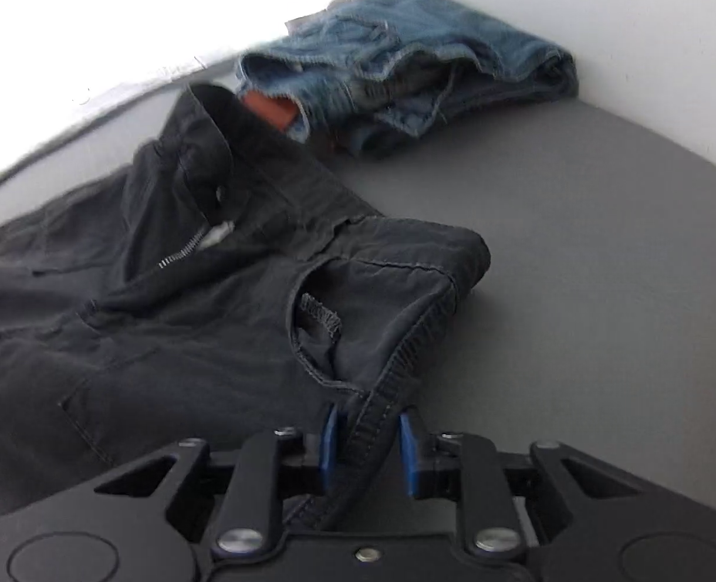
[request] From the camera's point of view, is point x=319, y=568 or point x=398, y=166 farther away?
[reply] Point x=398, y=166, by depth.
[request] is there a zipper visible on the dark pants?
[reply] yes, at the open fly
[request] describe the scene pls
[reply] A pair of black pants lies on a grey surface with its fly partly open, and a folded blue denim garment sits behind it. A black two-jaw gripper with blue inner pads reaches in from the bottom, around the side edge of the pants. The area beyond the surface is white and partly overexposed.
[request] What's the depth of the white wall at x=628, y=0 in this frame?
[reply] The depth is 32.5 centimeters.
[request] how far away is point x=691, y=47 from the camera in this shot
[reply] Point x=691, y=47 sits about 29.8 centimeters away.
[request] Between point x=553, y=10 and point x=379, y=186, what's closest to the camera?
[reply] Point x=379, y=186, by the look of it.
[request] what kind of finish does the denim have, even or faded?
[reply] faded, uneven blue wash
